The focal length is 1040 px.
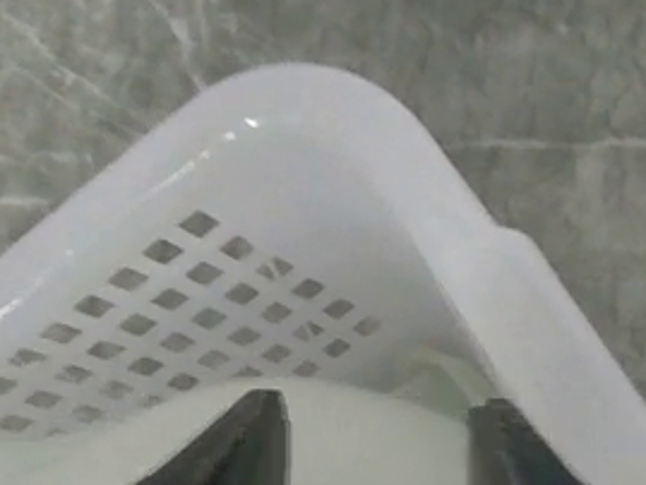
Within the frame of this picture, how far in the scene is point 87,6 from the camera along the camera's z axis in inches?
14.82

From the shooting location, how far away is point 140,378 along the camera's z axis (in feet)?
0.86

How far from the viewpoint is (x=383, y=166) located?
0.19 metres

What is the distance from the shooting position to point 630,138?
27.9cm

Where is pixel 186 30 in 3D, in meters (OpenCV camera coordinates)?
(-0.044, -0.070, 0.355)

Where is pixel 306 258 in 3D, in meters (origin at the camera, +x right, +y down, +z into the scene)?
(-0.003, 0.004, 0.248)

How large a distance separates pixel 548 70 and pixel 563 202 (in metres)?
0.04

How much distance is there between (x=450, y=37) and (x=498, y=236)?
14.4 cm

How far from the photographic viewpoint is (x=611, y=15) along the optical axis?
0.948 feet

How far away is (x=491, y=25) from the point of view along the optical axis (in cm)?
30.5

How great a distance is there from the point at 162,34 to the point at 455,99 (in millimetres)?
110

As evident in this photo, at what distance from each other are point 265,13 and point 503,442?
245 millimetres

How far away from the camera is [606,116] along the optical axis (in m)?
0.28

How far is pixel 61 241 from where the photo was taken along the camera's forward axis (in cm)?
22.3

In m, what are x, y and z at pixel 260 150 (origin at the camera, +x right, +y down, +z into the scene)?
(-0.012, -0.018, 0.211)

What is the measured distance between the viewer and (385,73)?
318 mm
